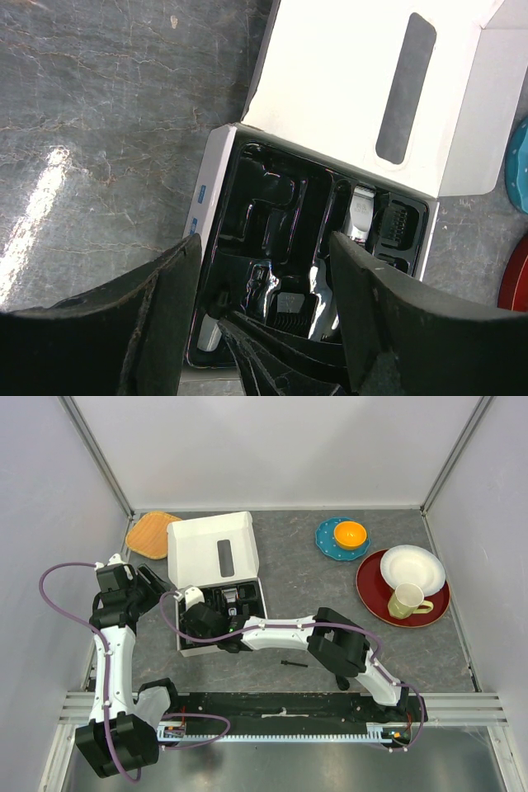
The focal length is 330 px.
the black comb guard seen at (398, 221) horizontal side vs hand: right
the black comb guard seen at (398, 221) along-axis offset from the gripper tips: 5.2 inches
